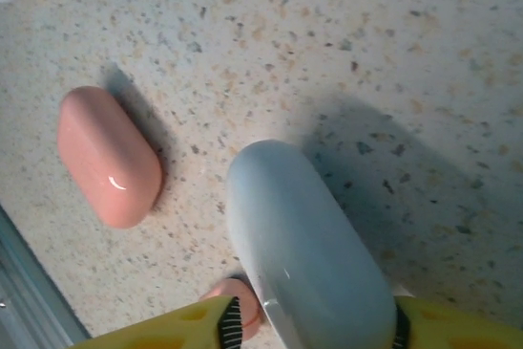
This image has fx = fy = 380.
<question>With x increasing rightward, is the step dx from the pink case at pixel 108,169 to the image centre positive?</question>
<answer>yes</answer>
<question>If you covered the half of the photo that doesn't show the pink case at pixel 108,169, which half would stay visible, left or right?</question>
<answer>left</answer>
